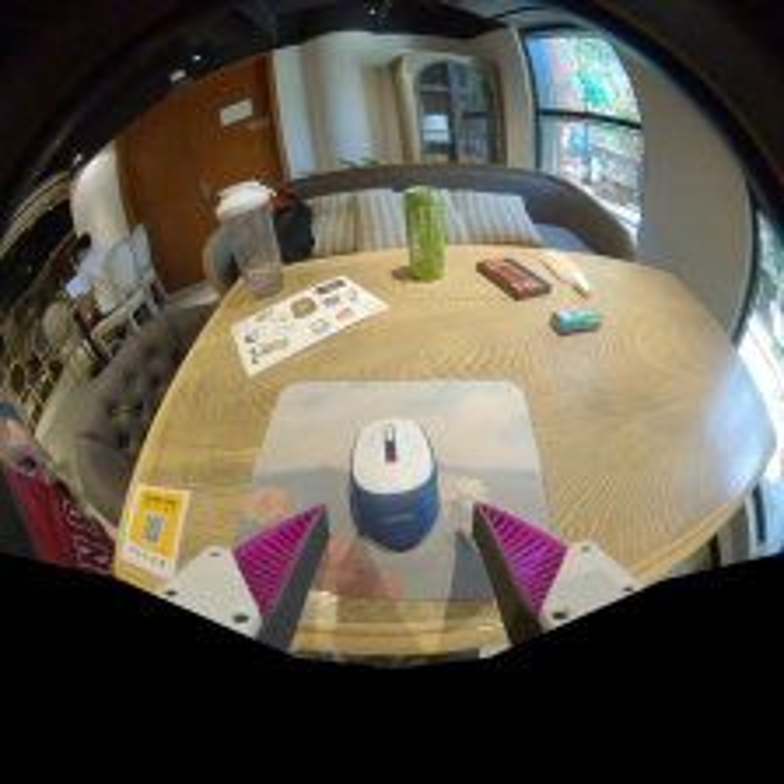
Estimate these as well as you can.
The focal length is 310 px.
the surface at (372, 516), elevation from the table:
1.3in.
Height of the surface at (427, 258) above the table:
1.5in.
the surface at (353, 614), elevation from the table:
0.0in.
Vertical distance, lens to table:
9.1in.
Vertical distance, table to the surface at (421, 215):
4.3in.
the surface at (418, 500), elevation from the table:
1.4in.
